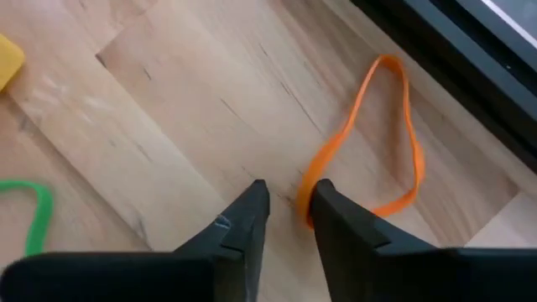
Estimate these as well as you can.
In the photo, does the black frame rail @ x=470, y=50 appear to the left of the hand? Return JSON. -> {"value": false}
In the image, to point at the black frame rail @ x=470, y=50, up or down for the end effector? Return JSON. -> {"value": "up"}
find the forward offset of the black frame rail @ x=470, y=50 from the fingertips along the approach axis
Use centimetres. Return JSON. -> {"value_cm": 0.5}
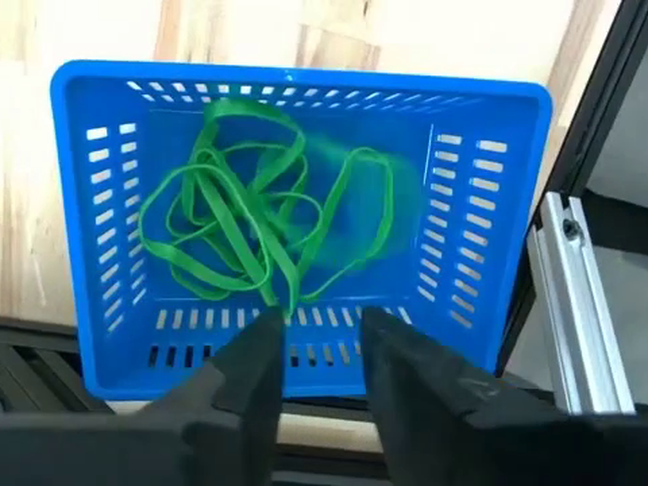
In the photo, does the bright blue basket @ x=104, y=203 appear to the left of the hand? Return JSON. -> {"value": true}
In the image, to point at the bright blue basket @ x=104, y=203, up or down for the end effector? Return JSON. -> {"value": "up"}
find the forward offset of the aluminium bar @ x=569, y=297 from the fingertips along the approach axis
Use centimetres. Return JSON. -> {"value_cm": 7.4}
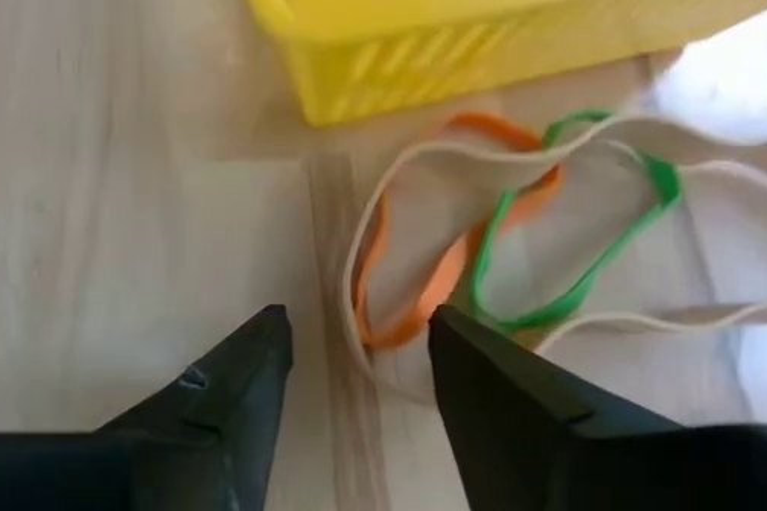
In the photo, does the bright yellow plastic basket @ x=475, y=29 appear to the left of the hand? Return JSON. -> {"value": false}
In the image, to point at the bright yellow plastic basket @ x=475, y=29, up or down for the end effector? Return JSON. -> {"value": "up"}
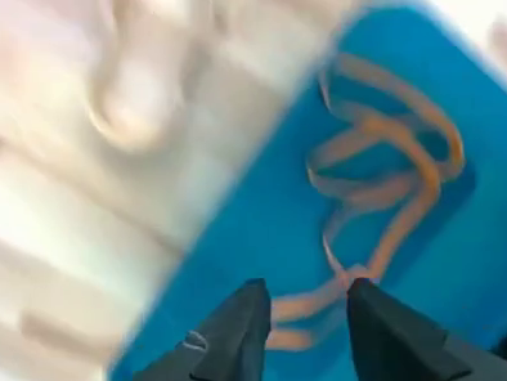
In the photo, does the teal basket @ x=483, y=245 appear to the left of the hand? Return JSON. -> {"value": false}
